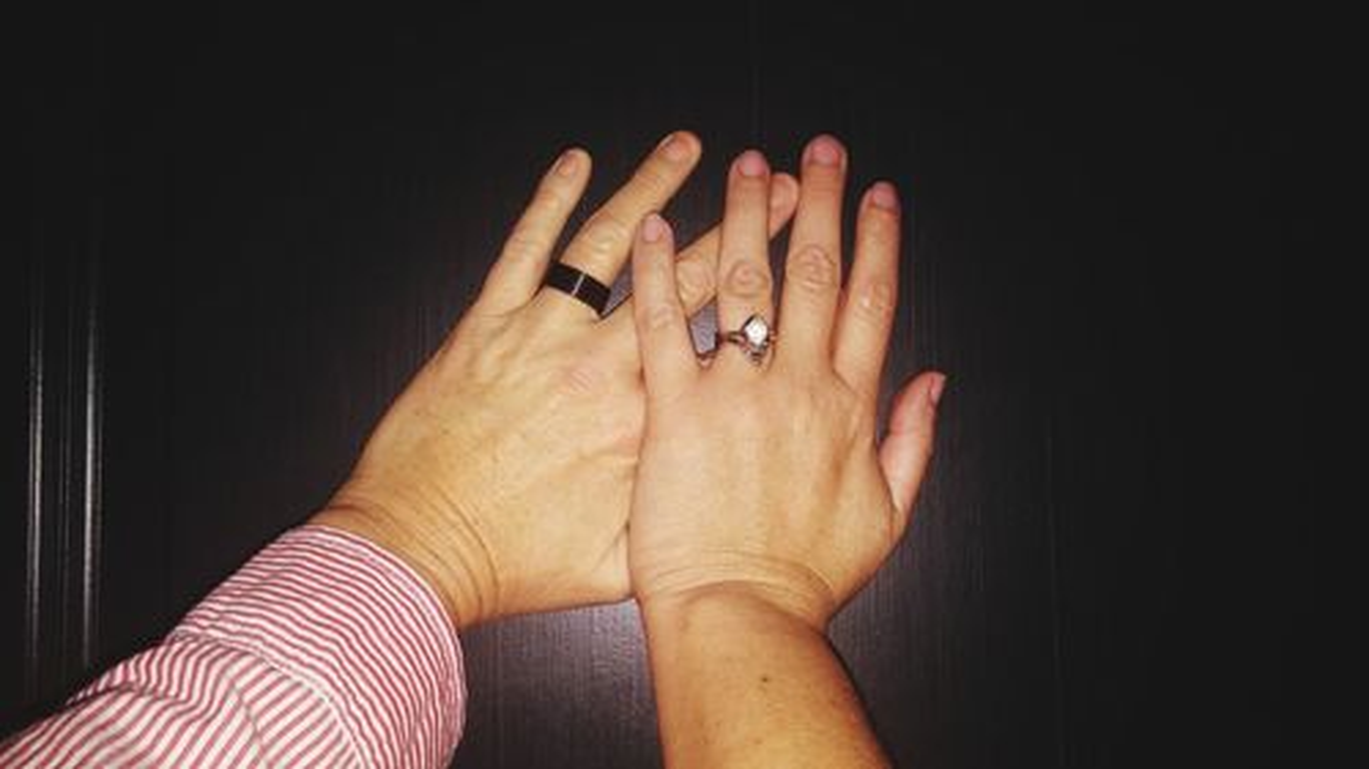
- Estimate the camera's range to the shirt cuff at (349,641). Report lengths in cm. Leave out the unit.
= 31.1
